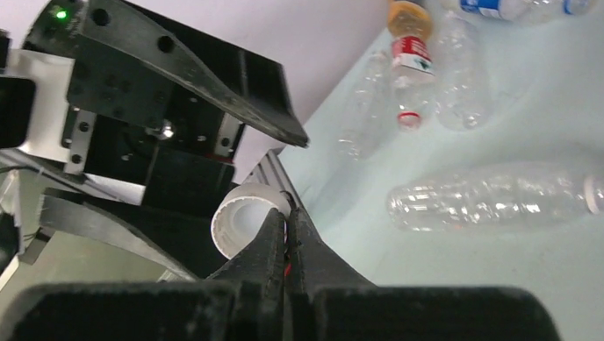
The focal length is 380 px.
distance the spot at pixel (255, 223) and the spot at pixel (384, 103)
(A) 0.234m
(B) 0.499m
B
Say the depth of the spot at pixel (15, 21).
(A) 0.632m
(B) 0.923m
A
Checking: how far is the spot at pixel (478, 31) from my camera right now?
(A) 0.540m
(B) 0.378m
A
Of the two, the spot at pixel (515, 177) and the spot at pixel (326, 31), which one is farther back?
(A) the spot at pixel (515, 177)
(B) the spot at pixel (326, 31)
B
Checking: how far is the spot at pixel (255, 223) from my camera right now?
(A) 0.148m
(B) 0.099m
(C) 0.222m
A
distance the spot at pixel (503, 89) and the spot at pixel (15, 21)
(A) 0.779m
(B) 1.713m
A
Who's farther from the camera here, the spot at pixel (503, 89) or the spot at pixel (384, 103)?
(A) the spot at pixel (503, 89)
(B) the spot at pixel (384, 103)
B
